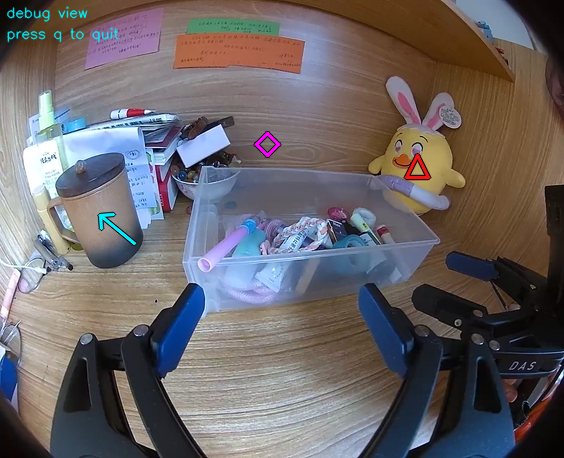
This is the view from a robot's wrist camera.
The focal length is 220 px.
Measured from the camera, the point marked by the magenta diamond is thirty-seven centimetres away.
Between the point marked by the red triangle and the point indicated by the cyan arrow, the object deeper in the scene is the point marked by the red triangle.
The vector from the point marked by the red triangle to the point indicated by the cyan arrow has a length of forty-five centimetres.
